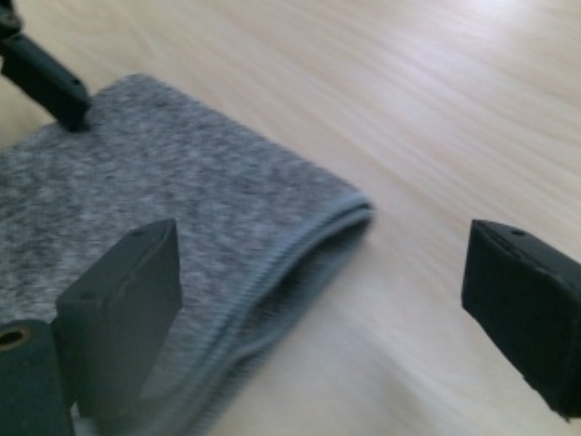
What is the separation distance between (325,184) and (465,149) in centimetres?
9.1

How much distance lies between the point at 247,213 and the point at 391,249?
6.4 centimetres

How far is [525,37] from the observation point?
0.848 ft

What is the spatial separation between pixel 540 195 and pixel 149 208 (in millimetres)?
176

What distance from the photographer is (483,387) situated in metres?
0.137

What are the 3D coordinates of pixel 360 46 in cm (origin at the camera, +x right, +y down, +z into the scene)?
(4.6, -11.3, 26.0)

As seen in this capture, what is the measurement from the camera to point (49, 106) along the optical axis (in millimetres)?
180

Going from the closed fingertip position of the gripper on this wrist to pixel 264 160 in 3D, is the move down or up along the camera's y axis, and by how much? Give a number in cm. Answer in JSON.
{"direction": "up", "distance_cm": 3.3}

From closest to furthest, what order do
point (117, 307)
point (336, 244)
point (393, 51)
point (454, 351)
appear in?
point (117, 307)
point (454, 351)
point (336, 244)
point (393, 51)

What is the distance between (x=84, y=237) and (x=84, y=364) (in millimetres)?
104

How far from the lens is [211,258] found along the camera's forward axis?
144 mm

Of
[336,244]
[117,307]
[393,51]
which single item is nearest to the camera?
[117,307]

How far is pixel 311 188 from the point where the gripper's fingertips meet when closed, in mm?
49

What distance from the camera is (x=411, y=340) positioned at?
0.483ft

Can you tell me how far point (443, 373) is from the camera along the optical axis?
0.140 m

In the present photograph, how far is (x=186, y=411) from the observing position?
0.360 feet

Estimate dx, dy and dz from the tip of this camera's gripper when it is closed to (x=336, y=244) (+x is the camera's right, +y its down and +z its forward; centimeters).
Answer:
(1.2, 0.3, 5.5)

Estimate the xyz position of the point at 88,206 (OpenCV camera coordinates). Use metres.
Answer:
(-0.085, -0.005, 0.164)

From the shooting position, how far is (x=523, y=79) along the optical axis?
0.765 feet

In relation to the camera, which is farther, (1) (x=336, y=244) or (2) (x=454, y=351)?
(1) (x=336, y=244)

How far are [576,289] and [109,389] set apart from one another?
79mm

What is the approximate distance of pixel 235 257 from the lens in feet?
0.471

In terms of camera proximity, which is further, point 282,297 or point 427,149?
point 427,149

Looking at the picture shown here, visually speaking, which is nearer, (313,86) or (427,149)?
(427,149)

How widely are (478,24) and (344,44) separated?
9.5cm

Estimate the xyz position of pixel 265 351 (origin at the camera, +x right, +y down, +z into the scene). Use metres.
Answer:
(-0.009, 0.050, 0.146)

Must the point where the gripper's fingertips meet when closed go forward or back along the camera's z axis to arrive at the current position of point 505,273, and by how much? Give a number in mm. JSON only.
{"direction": "back", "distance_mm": 32}
